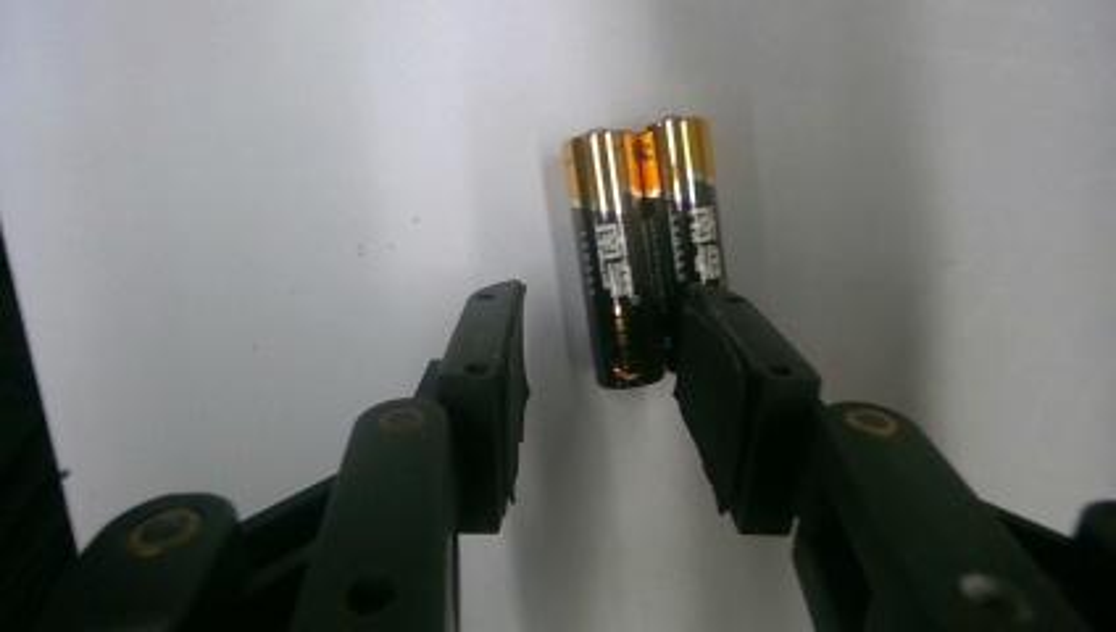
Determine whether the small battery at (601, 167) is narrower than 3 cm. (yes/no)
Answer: yes
